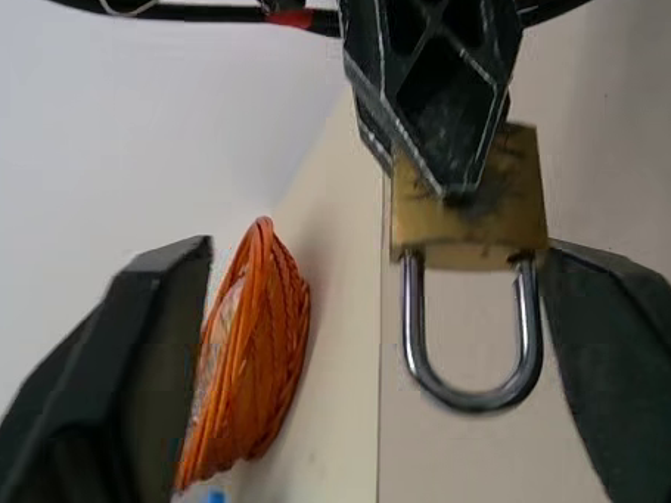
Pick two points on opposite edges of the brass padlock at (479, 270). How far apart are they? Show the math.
Real size: about 2.1 cm
Endpoints: (403, 279), (534, 264)
Apparent size = sqrt((534 - 403)^2 + (279 - 264)^2) = 132 px
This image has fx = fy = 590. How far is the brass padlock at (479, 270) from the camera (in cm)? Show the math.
Distance = focal length * real size / apparent size = 590 * 2.1 / 132 = 9.4 cm
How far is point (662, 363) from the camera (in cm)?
6.8
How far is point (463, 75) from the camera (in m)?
0.09
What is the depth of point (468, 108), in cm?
8.6
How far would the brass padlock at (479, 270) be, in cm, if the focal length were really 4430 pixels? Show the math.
Distance = focal length * real size / apparent size = 4430 * 2.1 / 132 = 70.5 cm
